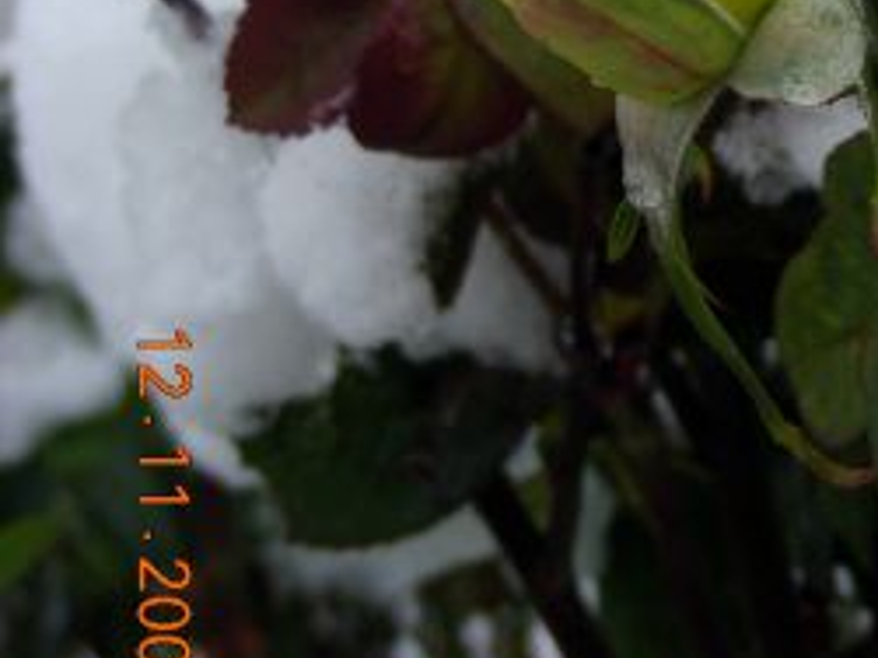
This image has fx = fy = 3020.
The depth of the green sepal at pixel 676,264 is 10.8in.
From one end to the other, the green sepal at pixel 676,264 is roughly 1.6in.
